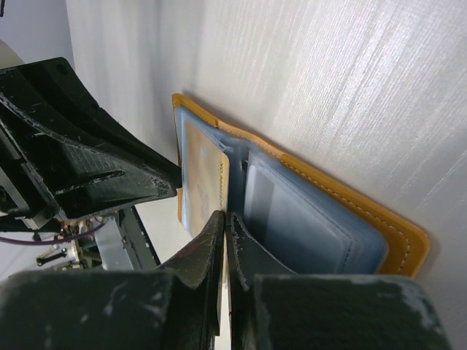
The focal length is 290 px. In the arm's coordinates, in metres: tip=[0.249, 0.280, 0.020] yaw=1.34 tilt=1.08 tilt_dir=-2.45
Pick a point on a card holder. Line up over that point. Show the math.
Card holder: at (407, 240)
Spot straight below the gripper: (240, 212)
Gap right in the image ~ 0.084 m
Gap up in the image ~ 0.024 m, ignoring height (the point only appears below the landing spot because of the viewpoint)
Image right, in the arm's axes = (cos(yaw), sin(yaw)) = (cos(1.34), sin(1.34)) = (0.229, 0.973)
Image up, in the arm's axes = (-sin(yaw), cos(yaw)) = (-0.973, 0.229)
Move = gap right * image right + gap up * image up = 0.084 * (0.229, 0.973) + 0.024 * (-0.973, 0.229) = (-0.004, 0.087) m
Target = tip + move = (0.249, 0.280) + (-0.004, 0.087) = (0.245, 0.367) m
Distance to move = sqrt((-0.004)**2 + 0.087**2) = 0.087 m
Lined up before moving (within 0.02 m)? 0.087 >= 0.02, so no
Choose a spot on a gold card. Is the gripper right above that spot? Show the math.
Gold card: at (206, 174)
Spot straight below the gripper: (240, 212)
Gap right in the image ~ -0.013 m
Gap up in the image ~ 0.020 m
Image right, in the arm's axes = (cos(yaw), sin(yaw)) = (cos(1.34), sin(1.34)) = (0.229, 0.973)
Image up, in the arm's axes = (-sin(yaw), cos(yaw)) = (-0.973, 0.229)
Move = gap right * image right + gap up * image up = -0.013 * (0.229, 0.973) + 0.020 * (-0.973, 0.229) = (-0.022, -0.008) m
Target = tip + move = (0.249, 0.280) + (-0.022, -0.008) = (0.227, 0.272) m
Distance to move = sqrt((-0.022)**2 + (-0.008)**2) = 0.023 m
Lined up (within 0.02 m)? 0.023 >= 0.02, so no
